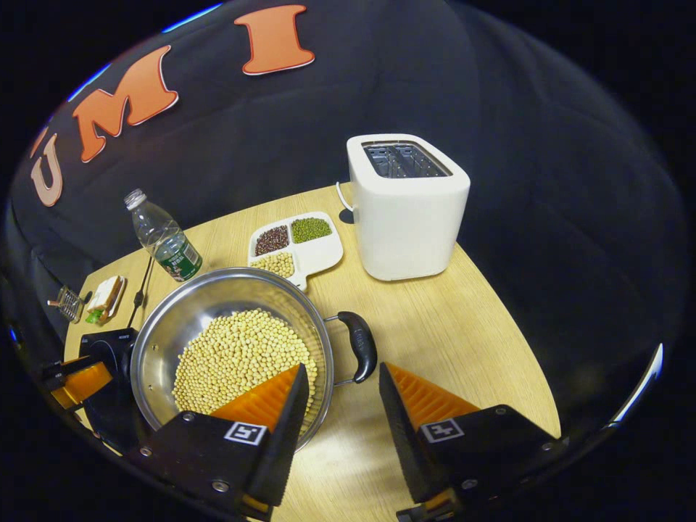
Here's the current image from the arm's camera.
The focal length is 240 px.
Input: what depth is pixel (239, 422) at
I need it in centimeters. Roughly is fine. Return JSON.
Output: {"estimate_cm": 6}
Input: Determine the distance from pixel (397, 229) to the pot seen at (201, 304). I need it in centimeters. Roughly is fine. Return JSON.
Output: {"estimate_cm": 24}
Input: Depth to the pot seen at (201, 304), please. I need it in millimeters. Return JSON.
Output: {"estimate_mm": 243}
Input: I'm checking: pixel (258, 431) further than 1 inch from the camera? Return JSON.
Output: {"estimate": true}
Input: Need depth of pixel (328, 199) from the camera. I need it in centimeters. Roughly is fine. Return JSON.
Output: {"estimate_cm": 47}
